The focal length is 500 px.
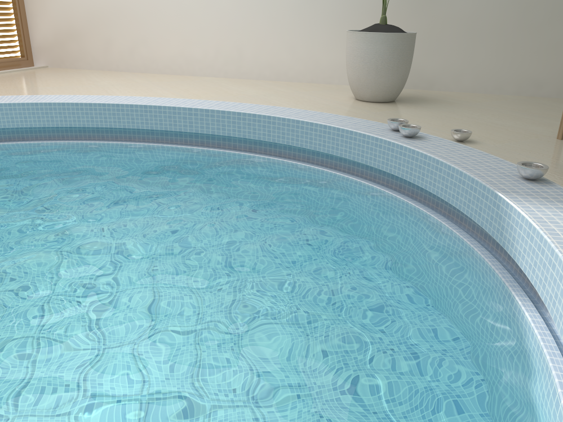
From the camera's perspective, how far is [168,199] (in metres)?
3.00

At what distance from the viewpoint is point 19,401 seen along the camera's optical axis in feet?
4.76

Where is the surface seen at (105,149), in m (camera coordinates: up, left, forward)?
(0.50, 1.42, 4.03)

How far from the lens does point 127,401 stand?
1456 millimetres

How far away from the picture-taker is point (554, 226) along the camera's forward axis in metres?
1.87

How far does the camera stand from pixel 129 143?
419cm

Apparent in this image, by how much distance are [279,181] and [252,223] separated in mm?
736

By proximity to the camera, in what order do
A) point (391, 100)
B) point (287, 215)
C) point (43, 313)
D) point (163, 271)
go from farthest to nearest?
1. point (391, 100)
2. point (287, 215)
3. point (163, 271)
4. point (43, 313)

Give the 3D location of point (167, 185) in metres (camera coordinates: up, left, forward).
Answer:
(0.16, 0.74, 3.23)

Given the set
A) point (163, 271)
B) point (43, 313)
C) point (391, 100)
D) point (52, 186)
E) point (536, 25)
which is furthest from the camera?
point (536, 25)

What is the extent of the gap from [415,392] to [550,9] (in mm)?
5022

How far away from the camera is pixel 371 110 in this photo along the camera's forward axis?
14.6 feet

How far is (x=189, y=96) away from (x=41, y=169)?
6.13 ft

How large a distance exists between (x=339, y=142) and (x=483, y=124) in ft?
4.39

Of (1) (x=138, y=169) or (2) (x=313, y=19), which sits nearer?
(1) (x=138, y=169)

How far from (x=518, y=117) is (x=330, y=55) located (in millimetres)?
2371

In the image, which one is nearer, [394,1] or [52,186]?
[52,186]

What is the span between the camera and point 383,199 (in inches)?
121

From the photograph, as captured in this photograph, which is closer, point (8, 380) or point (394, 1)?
point (8, 380)

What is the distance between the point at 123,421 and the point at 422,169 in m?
2.11

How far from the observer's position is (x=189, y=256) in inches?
91.2

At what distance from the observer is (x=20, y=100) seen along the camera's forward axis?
4.08m

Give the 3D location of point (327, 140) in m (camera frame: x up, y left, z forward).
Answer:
(0.50, -0.32, 3.52)
